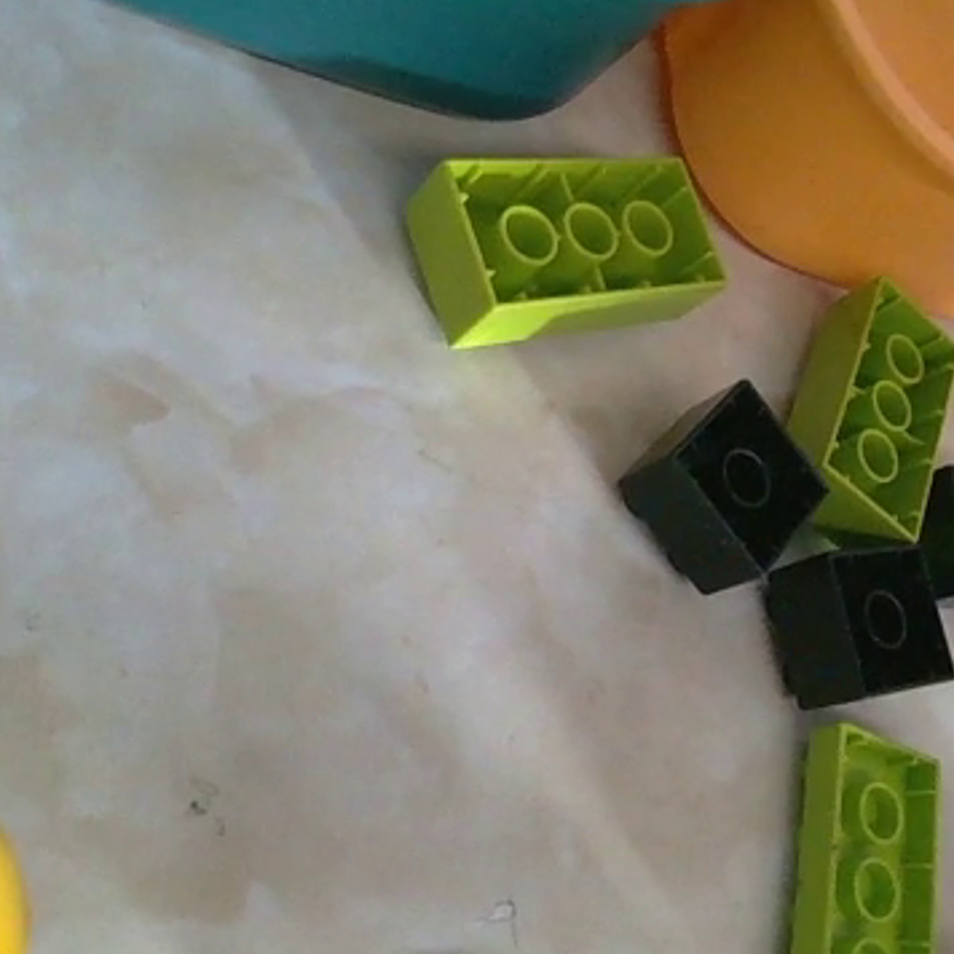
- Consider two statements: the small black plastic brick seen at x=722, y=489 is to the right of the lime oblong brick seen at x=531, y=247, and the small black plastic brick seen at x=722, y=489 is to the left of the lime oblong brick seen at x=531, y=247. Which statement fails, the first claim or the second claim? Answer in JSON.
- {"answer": "the second claim"}
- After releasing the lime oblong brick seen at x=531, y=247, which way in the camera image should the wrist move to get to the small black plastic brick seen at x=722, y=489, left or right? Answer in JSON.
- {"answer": "right"}
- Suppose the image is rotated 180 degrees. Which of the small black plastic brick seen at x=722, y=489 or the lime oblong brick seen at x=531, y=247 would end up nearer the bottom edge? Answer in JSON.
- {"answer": "the lime oblong brick"}
